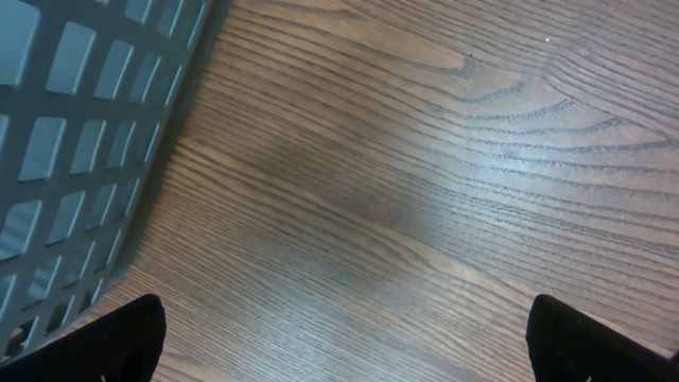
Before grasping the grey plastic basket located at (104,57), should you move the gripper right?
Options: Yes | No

No

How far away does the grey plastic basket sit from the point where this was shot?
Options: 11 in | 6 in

6 in

